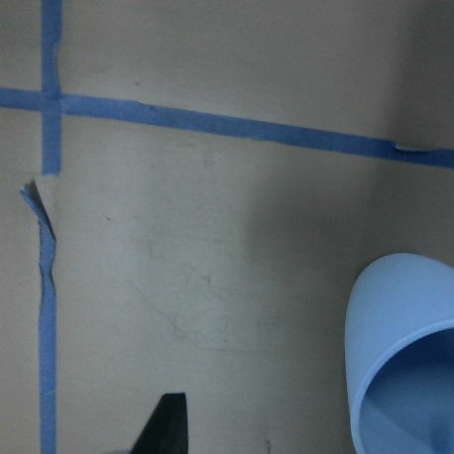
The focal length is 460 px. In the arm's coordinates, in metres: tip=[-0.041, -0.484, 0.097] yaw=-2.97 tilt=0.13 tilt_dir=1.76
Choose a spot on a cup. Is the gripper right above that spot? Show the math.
Cup: at (402, 413)
Spot straight below the gripper: (310, 295)
Error right in the picture ~ 0.040 m
Error up in the picture ~ -0.037 m
Picture right, in the arm's axes = (cos(yaw), sin(yaw)) = (cos(-2.97), sin(-2.97)) = (-0.985, -0.171)
Picture up, in the arm's axes = (-sin(yaw), cos(yaw)) = (0.171, -0.985)
Move = error right * picture right + error up * picture up = 0.040 * (-0.985, -0.171) + (-0.037) * (0.171, -0.985) = (-0.046, 0.030) m
Target = tip + move = (-0.041, -0.484) + (-0.046, 0.030) = (-0.087, -0.454) m
Distance to move = sqrt((-0.046)**2 + 0.030**2) = 0.055 m
Lined up (within 0.02 m)? 0.055 >= 0.02, so no
